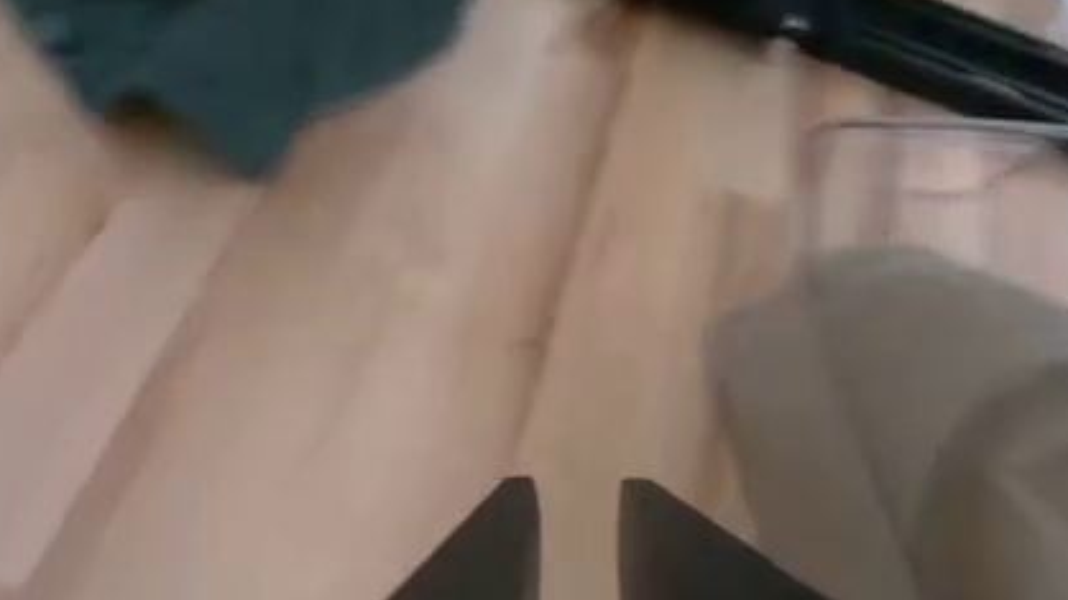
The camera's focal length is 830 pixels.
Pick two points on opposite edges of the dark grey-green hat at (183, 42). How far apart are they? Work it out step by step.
Actual span ~ 18.4 cm
Edges: (37, 42), (445, 42)
Span in the image = 445 - 37 = 408 px
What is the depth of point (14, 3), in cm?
36.1
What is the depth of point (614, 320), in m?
0.356
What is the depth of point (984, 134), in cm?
47.7
